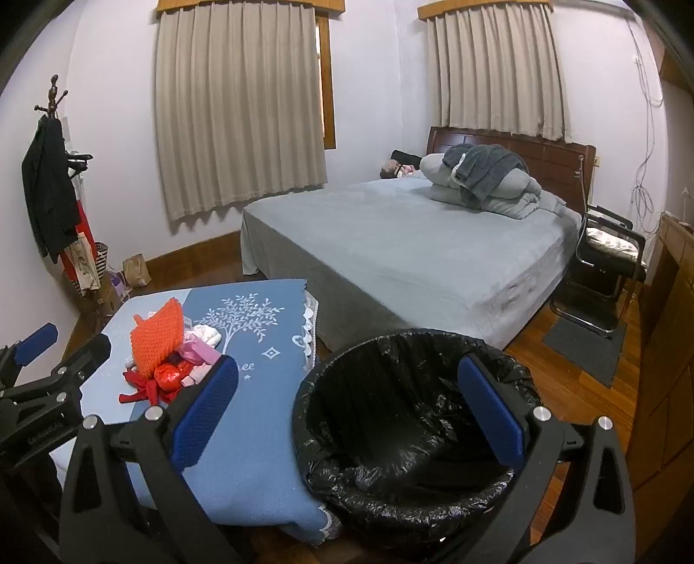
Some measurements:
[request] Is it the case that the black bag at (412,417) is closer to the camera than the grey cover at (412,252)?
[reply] Yes.
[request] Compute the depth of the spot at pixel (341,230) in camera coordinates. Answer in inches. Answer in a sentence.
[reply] The spot at pixel (341,230) sits 44.6 inches from the camera.
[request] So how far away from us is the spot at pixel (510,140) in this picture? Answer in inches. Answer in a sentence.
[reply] The range from the camera to the spot at pixel (510,140) is 70.0 inches.
